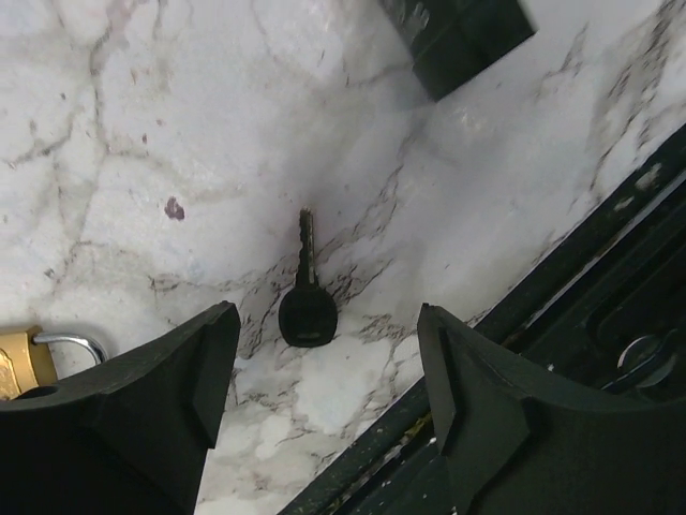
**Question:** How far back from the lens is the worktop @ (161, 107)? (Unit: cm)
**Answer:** 16.6

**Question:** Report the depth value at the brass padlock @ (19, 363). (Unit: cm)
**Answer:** 17.6

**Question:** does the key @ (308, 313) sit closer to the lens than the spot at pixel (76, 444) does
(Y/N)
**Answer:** N

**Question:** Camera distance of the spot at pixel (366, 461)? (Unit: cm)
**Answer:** 22.5

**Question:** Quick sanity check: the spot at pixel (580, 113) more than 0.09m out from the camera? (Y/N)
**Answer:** Y

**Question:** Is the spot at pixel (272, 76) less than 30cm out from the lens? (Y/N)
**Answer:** Y

